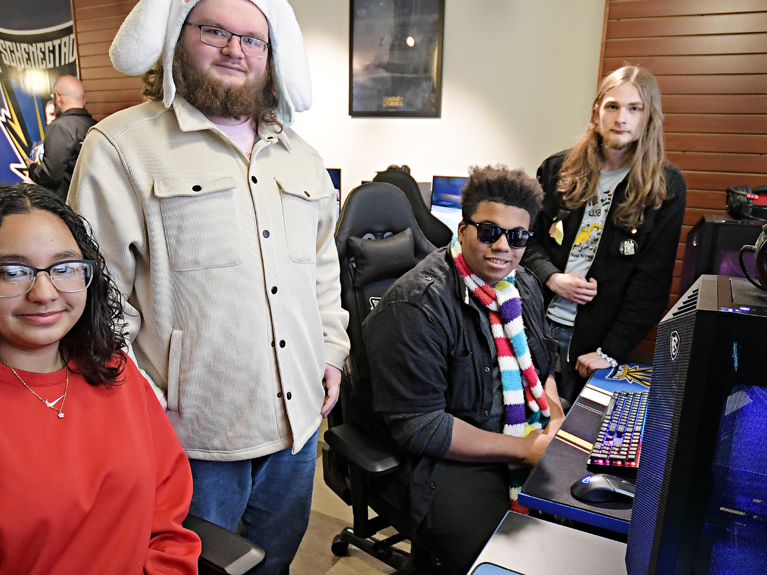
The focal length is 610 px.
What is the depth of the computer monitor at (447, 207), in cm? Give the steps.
Edges: (462, 176), (452, 233)
Physical size ≈ 37.9 cm
Size in pixels = √((462 − 452)² + (233 − 176)²) = 58 px
Depth = focal length × physical size ÷ size in pixels = 610 × 37.9 ÷ 58 = 398.6 cm
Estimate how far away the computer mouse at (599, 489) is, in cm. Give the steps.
Edges: (570, 488), (635, 488)
Physical size ≈ 12.7 cm
Size in pixels = 635 − 570 = 65 px
Depth = focal length × physical size ÷ size in pixels = 610 × 12.7 ÷ 65 = 119.2 cm
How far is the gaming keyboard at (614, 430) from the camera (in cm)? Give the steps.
Edges: (624, 391), (612, 469)
Physical size ≈ 18.3 cm
Size in pixels = √((624 − 612)² + (469 − 391)²) = 79 px
Depth = focal length × physical size ÷ size in pixels = 610 × 18.3 ÷ 79 = 141.3 cm
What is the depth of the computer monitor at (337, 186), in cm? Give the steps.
Edges: (326, 167), (339, 216)
Physical size ≈ 37.3 cm
Size in pixels = √((339 − 326)² + (216 − 167)²) = 51 px
Depth = focal length × physical size ÷ size in pixels = 610 × 37.3 ÷ 51 = 446.1 cm
